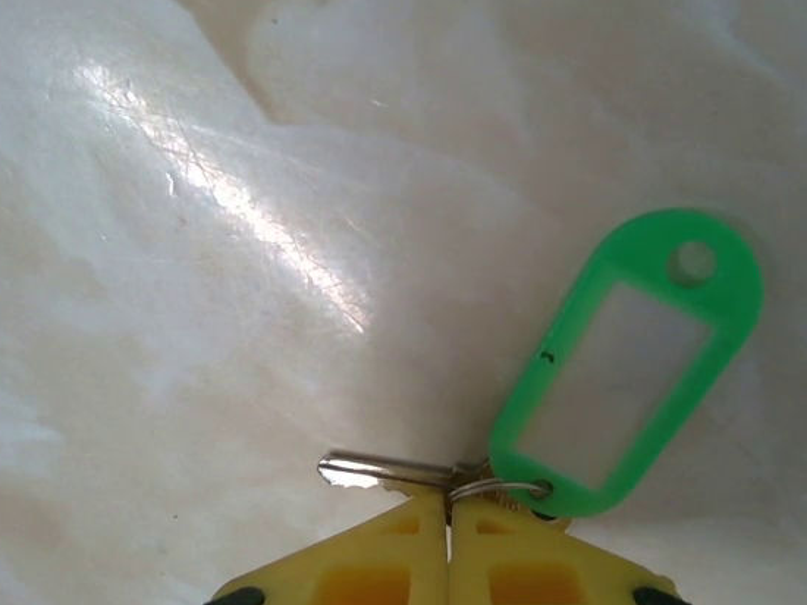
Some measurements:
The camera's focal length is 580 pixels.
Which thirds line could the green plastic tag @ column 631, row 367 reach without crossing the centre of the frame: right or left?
Right.
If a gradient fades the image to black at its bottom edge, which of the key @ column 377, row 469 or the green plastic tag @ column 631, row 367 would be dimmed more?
The key.
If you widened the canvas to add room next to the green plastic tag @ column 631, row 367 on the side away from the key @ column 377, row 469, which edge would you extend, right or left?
Right.
